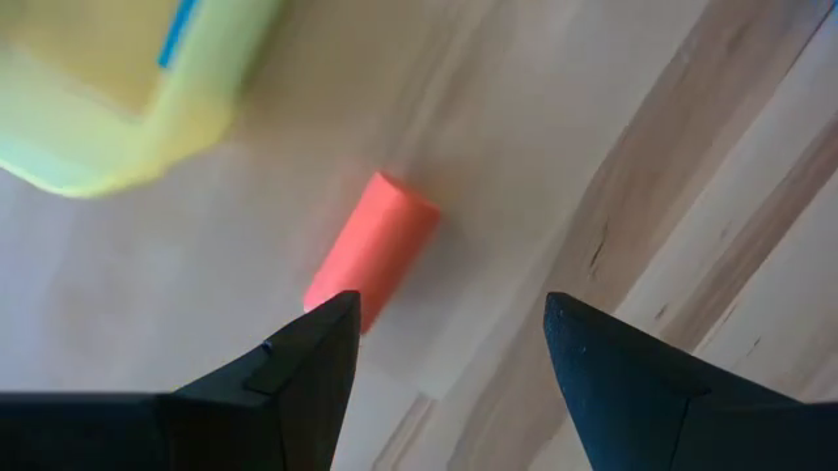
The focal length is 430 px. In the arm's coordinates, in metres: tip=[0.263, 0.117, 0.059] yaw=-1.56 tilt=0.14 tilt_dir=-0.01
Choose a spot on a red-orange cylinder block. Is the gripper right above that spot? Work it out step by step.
Red-orange cylinder block: at (394, 220)
Where the gripper would land: (446, 250)
Gap right in the picture ≈ -0.020 m
Gap up in the picture ≈ 0.017 m
Picture right, in the arm's axes = (cos(yaw), sin(yaw)) = (cos(-1.56), sin(-1.56)) = (0.011, -1.000)
Picture up, in the arm's axes = (-sin(yaw), cos(yaw)) = (1.000, 0.011)
Move = gap right · picture right + gap up · picture up = -0.020 · (0.011, -1.000) + 0.017 · (1.000, 0.011) = (0.017, 0.020) m
Goal = tip + move = (0.263, 0.117) + (0.017, 0.020) = (0.280, 0.137) m
Length of the move = √(0.017² + 0.020²) = 0.026 m
Lined up (within 0.02 m)? 0.026 ≥ 0.02, so no
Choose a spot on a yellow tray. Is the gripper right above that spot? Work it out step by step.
Yellow tray: at (114, 106)
Where the gripper would land: (446, 250)
Gap right in the picture ≈ -0.131 m
Gap up in the picture ≈ 0.058 m
Picture right, in the arm's axes = (cos(yaw), sin(yaw)) = (cos(-1.56), sin(-1.56)) = (0.011, -1.000)
Picture up, in the arm's axes = (-sin(yaw), cos(yaw)) = (1.000, 0.011)
Move = gap right · picture right + gap up · picture up = -0.131 · (0.011, -1.000) + 0.058 · (1.000, 0.011) = (0.057, 0.132) m
Goal = tip + move = (0.263, 0.117) + (0.057, 0.132) = (0.320, 0.249) m
Length of the move = √(0.057² + 0.132²) = 0.144 m
Lined up (within 0.02 m)? 0.144 ≥ 0.02, so no
